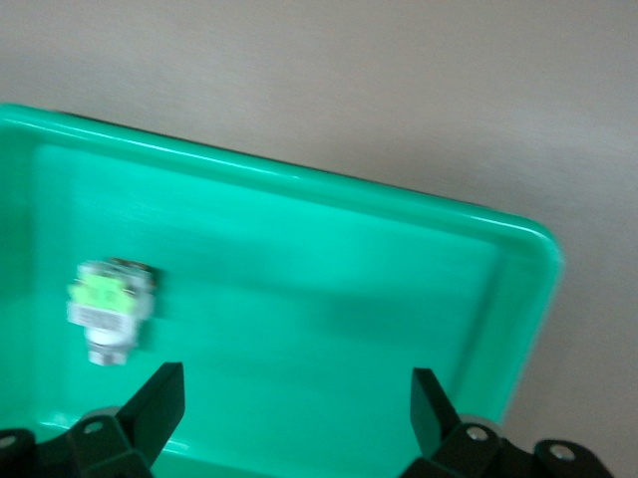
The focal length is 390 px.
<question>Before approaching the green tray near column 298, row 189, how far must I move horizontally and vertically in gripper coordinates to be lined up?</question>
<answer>Move 0.003 meters to the left and 0.087 meters up.</answer>
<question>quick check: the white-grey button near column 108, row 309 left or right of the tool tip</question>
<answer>For the white-grey button near column 108, row 309, it's left.</answer>
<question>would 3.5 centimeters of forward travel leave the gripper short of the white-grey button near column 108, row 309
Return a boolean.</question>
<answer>true</answer>
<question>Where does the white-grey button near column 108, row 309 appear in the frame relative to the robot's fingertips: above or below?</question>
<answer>The white-grey button near column 108, row 309 appears above the robot's fingertips in the frame.</answer>
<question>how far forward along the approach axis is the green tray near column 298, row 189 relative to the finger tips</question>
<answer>Still 0.061 meters.</answer>
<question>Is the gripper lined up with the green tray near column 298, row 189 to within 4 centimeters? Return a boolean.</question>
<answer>false</answer>
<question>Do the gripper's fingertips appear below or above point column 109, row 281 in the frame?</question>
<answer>In the frame, the gripper's fingertips are below point column 109, row 281.</answer>
